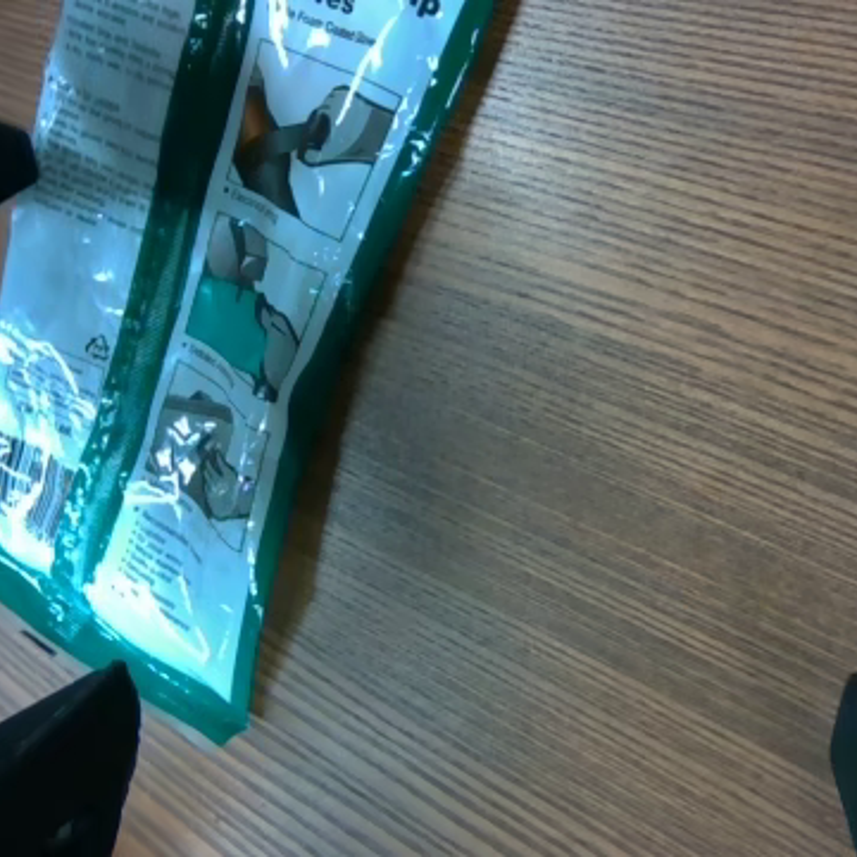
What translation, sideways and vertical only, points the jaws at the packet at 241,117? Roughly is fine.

7 centimeters left and 6 centimeters up.

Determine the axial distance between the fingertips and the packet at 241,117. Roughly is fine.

Approximately 16 centimeters.

